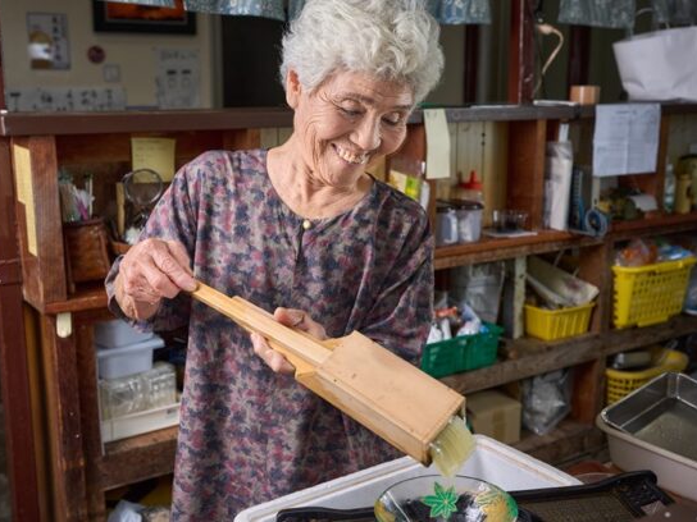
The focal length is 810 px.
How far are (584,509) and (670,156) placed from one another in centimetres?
288

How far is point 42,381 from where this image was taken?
2388mm

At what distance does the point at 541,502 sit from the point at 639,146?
238cm

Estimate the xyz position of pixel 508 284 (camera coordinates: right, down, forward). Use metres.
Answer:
(0.64, 0.09, 3.21)

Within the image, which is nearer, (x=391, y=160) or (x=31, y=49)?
(x=391, y=160)

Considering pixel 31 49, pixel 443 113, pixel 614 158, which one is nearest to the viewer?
pixel 443 113

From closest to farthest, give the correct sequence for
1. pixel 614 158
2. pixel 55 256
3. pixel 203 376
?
pixel 203 376 → pixel 55 256 → pixel 614 158

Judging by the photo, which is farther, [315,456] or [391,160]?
[391,160]

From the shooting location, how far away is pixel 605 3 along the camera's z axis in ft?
9.96

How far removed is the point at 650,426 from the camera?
2.04m

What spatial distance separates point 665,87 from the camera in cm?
336

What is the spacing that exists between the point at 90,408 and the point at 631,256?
2.19 metres

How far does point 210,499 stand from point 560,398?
81.7 inches

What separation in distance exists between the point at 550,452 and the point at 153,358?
5.38ft

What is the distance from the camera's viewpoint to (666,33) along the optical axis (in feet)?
10.5

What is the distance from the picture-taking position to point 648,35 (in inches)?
130

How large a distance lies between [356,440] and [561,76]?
545 centimetres

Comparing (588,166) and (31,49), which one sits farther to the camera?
(31,49)

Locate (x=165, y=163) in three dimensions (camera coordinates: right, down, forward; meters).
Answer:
(-0.54, -0.29, 2.42)

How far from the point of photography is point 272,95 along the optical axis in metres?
6.30

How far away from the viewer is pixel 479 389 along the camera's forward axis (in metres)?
3.02

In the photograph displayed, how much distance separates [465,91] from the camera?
6090 millimetres

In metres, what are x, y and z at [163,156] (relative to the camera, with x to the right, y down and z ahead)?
(-0.55, -0.31, 2.41)
